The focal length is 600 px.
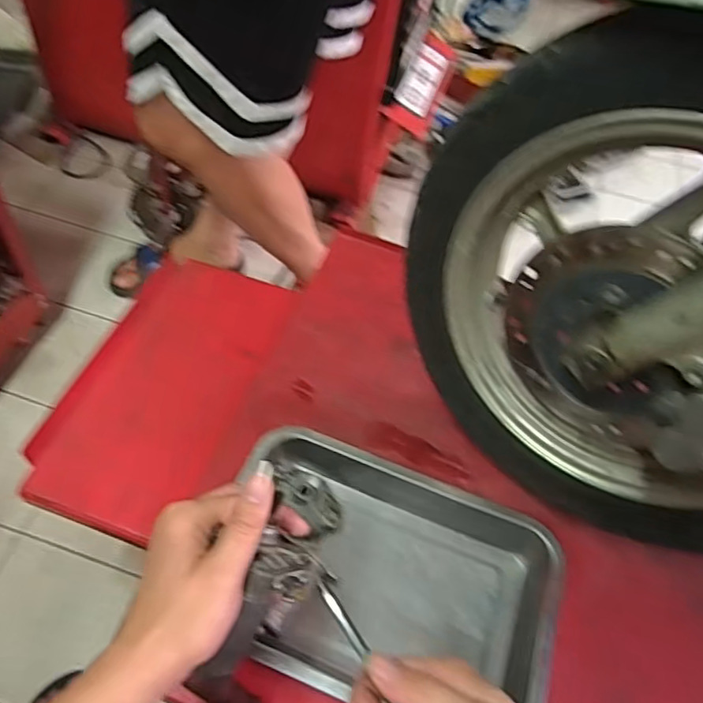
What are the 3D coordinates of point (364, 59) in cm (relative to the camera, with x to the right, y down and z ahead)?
(2.3, -51.2, 104.9)

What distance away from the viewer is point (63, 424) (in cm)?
61.1

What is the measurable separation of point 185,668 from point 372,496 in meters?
0.317

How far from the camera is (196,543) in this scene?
33.9 centimetres

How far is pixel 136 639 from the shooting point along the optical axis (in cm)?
31.3

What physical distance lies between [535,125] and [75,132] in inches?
47.88

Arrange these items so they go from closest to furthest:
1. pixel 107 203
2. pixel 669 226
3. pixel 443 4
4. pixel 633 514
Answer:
1. pixel 669 226
2. pixel 633 514
3. pixel 107 203
4. pixel 443 4

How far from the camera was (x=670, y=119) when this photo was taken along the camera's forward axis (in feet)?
1.333

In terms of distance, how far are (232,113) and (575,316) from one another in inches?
17.12

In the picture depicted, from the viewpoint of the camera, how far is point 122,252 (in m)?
1.136

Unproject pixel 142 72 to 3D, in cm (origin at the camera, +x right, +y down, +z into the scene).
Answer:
(-23.3, -30.9, 65.5)

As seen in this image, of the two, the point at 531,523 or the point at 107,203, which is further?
the point at 107,203

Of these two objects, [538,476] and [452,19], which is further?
[452,19]

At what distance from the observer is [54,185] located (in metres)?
1.284

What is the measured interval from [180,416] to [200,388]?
0.043 meters

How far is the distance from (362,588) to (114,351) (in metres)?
0.376

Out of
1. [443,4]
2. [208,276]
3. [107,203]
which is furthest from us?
[443,4]

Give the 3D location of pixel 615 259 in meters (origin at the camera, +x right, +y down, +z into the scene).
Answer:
(0.192, -0.067, 0.441)

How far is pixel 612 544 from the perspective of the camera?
0.609 metres

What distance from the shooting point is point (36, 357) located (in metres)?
1.013

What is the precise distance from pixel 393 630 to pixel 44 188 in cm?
119.7

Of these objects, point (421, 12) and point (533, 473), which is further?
point (421, 12)

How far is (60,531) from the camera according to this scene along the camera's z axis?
2.880 feet
